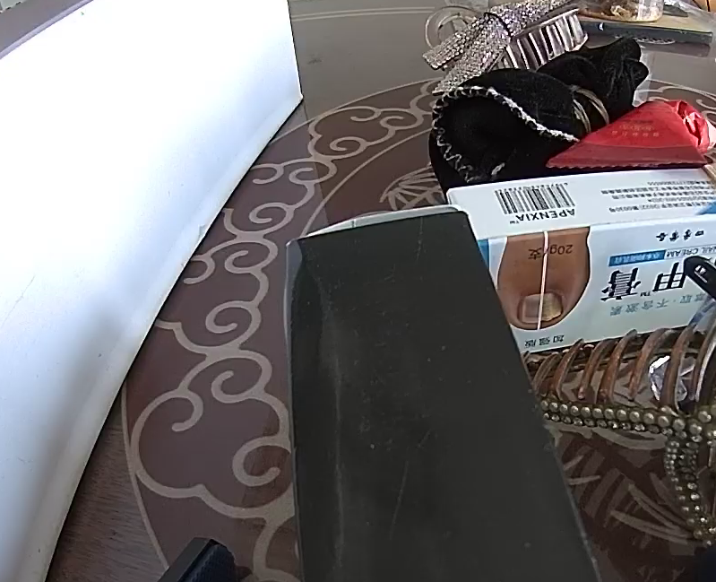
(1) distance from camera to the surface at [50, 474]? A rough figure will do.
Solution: 13 centimetres
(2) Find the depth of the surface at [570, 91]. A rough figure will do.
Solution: 16 centimetres
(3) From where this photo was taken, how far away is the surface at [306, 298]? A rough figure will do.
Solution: 9 centimetres
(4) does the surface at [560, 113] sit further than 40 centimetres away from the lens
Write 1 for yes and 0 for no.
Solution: 0
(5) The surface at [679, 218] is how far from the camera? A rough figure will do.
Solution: 11 centimetres
